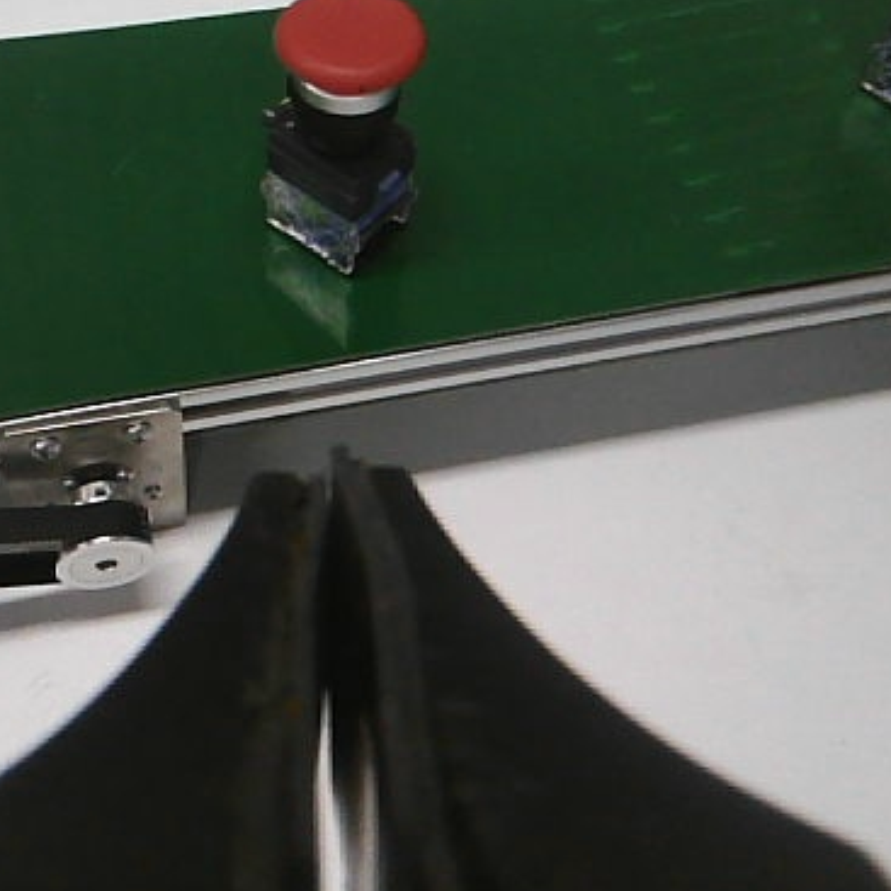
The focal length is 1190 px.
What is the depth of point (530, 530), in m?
0.374
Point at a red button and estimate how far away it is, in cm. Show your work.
Pixel: (350, 40)
Edge pixels: (275, 40), (426, 40)
Apparent span = 426 - 275 = 151 px
Physical span ≈ 3.8 cm
Depth = focal length · physical span / apparent span = 1190 · 3.8 / 151 = 29.9 cm
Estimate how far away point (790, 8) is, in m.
0.426
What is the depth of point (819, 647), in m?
0.355
